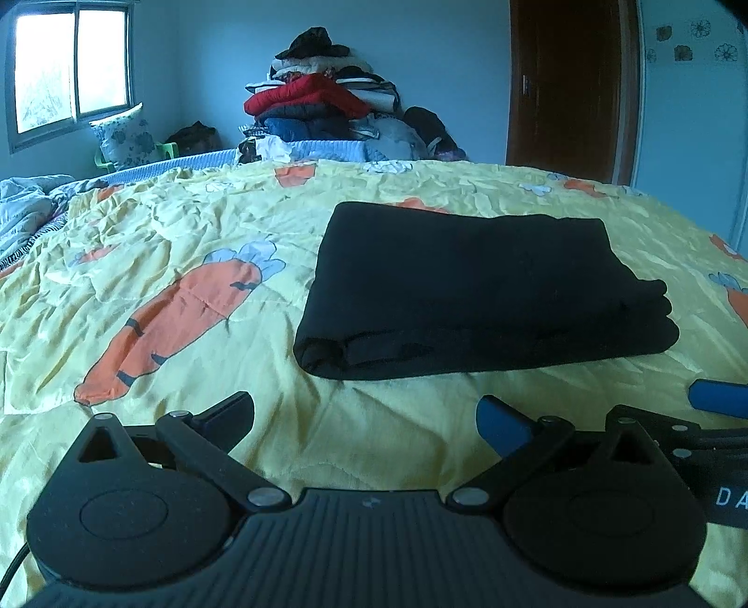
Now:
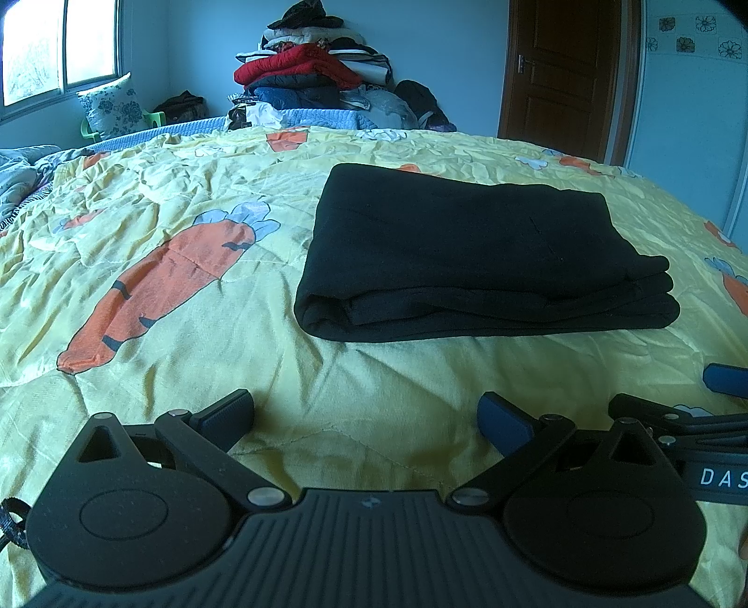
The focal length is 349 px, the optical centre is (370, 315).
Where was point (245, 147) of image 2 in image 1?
[254, 183]
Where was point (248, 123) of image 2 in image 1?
[258, 156]
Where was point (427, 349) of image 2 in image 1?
[420, 385]
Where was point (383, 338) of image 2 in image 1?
[378, 376]
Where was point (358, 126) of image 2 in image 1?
[366, 158]
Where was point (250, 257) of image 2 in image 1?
[256, 298]
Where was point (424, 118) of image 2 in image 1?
[433, 144]
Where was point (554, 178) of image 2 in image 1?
[557, 204]
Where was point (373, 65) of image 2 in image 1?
[381, 93]
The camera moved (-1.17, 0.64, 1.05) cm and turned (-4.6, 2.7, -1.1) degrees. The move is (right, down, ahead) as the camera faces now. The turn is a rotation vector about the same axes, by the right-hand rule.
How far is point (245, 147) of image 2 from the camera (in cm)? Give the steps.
Match in image 1: (254, 183)
Lens distortion: too large to triangulate
Depth by eye ≈ 53.7 cm
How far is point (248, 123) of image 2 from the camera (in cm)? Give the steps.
Match in image 1: (258, 156)
Lens distortion: too large to triangulate
Depth by eye ≈ 82.3 cm
